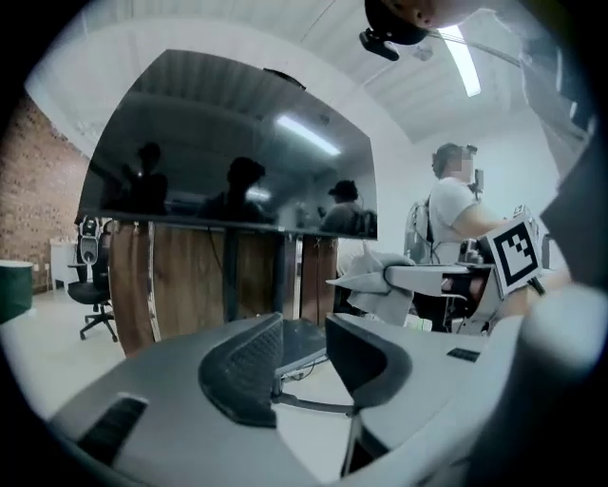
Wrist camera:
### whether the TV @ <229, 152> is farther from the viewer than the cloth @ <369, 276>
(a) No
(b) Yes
(b)

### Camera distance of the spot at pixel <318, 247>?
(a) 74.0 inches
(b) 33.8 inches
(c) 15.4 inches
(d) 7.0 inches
(b)

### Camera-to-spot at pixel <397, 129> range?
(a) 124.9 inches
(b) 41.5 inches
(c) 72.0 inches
(c)

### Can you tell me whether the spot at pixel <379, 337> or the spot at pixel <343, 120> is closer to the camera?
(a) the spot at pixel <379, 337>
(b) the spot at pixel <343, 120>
(a)

